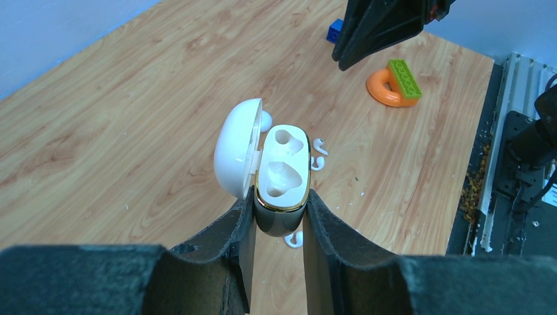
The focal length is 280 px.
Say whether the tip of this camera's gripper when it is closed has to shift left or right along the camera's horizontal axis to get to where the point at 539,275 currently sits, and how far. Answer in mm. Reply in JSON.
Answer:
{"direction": "right", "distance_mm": 32}

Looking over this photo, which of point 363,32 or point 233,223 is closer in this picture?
point 233,223

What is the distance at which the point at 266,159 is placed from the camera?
124mm

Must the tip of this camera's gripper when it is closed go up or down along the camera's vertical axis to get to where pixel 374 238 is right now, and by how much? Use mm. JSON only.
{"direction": "down", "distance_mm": 93}

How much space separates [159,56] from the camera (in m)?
0.54

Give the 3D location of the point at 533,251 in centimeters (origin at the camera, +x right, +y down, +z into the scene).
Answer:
(36.0, 13.2, 40.6)

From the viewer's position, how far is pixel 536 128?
0.45m

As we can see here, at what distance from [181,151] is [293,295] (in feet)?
0.86

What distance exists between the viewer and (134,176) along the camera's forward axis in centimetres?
40.7

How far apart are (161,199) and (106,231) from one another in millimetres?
77

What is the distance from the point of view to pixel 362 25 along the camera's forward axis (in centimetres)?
24.0

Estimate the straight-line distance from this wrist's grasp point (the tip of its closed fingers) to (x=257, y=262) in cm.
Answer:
24.6

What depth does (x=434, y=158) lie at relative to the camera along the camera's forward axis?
1.570 ft

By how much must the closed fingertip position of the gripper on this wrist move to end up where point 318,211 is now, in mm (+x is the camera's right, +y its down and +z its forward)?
(15, 2, -40)

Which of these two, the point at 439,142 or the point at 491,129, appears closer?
the point at 439,142

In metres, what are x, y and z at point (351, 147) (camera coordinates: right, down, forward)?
(0.113, -0.021, 0.473)

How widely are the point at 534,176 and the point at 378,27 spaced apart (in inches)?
16.93

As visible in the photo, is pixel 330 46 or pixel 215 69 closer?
pixel 215 69

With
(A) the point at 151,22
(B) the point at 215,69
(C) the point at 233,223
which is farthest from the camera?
(A) the point at 151,22

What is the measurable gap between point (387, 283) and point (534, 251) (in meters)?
0.51

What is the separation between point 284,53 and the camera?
57.6 cm

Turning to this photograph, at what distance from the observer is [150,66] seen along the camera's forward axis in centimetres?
52.1

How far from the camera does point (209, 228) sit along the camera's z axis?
0.302 ft

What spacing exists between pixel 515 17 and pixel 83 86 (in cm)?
87.6

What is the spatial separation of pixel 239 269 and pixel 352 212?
354 millimetres

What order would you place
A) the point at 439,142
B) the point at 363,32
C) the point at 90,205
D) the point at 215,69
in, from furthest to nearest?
the point at 215,69
the point at 439,142
the point at 90,205
the point at 363,32

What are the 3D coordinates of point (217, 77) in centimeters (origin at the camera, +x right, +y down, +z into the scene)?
(-12.3, -15.2, 52.3)
